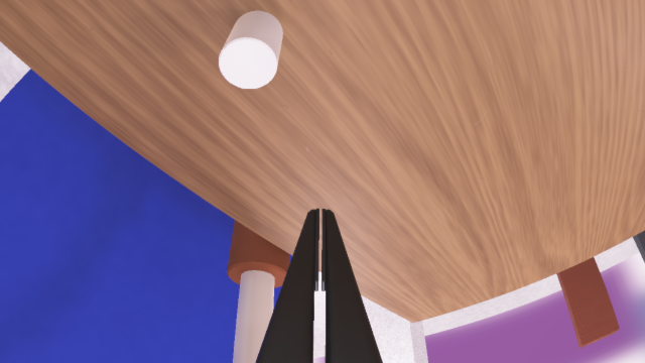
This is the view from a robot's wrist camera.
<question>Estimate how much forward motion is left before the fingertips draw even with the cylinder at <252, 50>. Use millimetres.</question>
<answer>approximately 100 mm</answer>
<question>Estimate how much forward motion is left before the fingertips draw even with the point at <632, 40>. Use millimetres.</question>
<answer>approximately 155 mm</answer>
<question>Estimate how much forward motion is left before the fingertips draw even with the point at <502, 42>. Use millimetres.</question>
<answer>approximately 152 mm</answer>
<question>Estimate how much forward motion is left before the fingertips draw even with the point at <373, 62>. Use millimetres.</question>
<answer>approximately 150 mm</answer>
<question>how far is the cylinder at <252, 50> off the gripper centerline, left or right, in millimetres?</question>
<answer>39 mm to the left</answer>
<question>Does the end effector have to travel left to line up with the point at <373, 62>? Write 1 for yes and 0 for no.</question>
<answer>0</answer>
